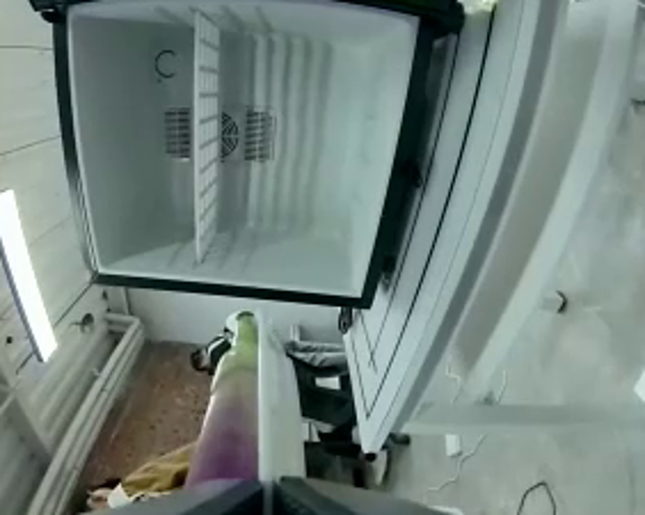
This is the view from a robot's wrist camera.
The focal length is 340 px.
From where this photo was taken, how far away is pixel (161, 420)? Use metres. about 3.02 meters
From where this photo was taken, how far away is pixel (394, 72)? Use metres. about 0.43 meters
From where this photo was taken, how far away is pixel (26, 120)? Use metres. about 2.03 meters
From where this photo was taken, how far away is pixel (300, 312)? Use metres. about 3.36 meters
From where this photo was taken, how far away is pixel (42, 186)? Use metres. about 2.34 meters
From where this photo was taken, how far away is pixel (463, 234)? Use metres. about 0.37 meters
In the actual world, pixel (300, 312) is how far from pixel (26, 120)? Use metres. about 2.89 meters
